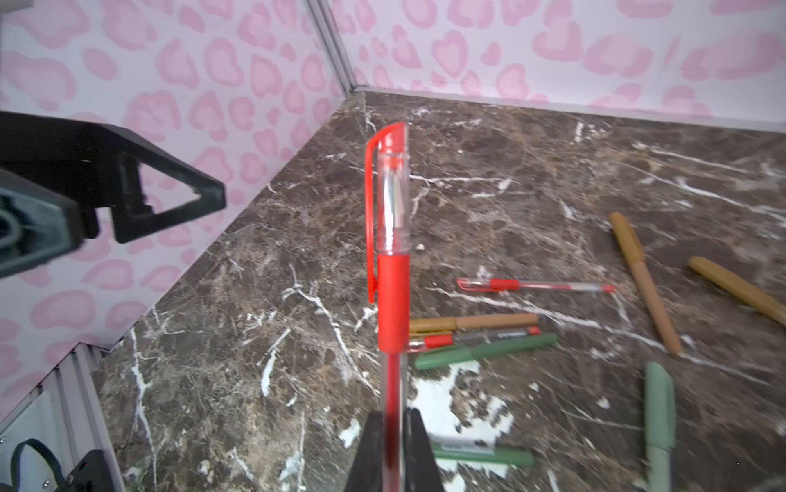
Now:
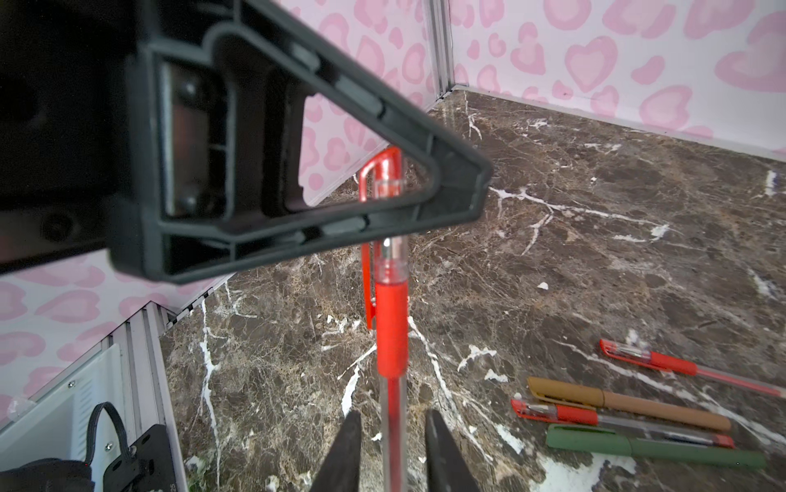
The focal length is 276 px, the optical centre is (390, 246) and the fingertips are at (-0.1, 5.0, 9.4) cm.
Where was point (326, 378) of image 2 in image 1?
[247, 367]
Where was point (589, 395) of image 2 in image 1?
[446, 322]
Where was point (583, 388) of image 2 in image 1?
[442, 319]
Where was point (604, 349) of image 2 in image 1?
[460, 285]
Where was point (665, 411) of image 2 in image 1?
[498, 320]
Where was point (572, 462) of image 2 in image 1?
[436, 376]
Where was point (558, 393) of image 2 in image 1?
[425, 327]
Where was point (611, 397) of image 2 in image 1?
[461, 320]
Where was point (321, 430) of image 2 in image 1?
[244, 411]
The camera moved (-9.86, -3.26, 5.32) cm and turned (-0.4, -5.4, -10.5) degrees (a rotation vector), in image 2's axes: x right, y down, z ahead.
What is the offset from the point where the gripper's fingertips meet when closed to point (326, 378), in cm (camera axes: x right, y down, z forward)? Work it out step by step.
Match in image 1: (247, 367)
Lens distortion: small
Corrected for the turn = (247, 367) rotated by (0.4, 5.4, 10.5) degrees = (261, 335)
Parallax in x = 261 - 326 = -65 px
Pixels from centre = 261 - 390 = -129 px
Depth = (focal length * move right - pixels from centre * move ahead) / parallax = (276 * (-9.86) - (-129) * 5.32) / (-65) = (-2721.36 - (-686.28)) / (-65) = -2035.08 / (-65) = 31.3 cm
Right of the camera: about -7.2 cm
Down from the camera: about 14.0 cm
Offset = (right, down, depth) - fingertips = (-7.2, 14.0, 31.3) - (-0.1, 5.0, 9.4) = (-7.1, 9.0, 21.9) cm
Between the fingers? no
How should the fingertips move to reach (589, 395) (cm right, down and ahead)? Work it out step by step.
Match in image 1: (446, 322)
Lens distortion: small
Corrected for the turn = (446, 322) rotated by (0.4, 5.4, 10.5) degrees = (458, 333)
Parallax in x = 458 - 589 = -131 px
Pixels from centre = 458 - 390 = 68 px
Depth = (focal length * move right - pixels from centre * move ahead) / parallax = (276 * (-9.86) - 68 * 5.32) / (-131) = (-2721.36 - 361.76) / (-131) = -3083.12 / (-131) = 23.5 cm
Right of the camera: about 17.0 cm
Down from the camera: about 11.9 cm
Offset = (right, down, depth) - fingertips = (17.0, 11.9, 23.5) - (-0.1, 5.0, 9.4) = (17.1, 6.9, 14.1) cm
Between the fingers? no
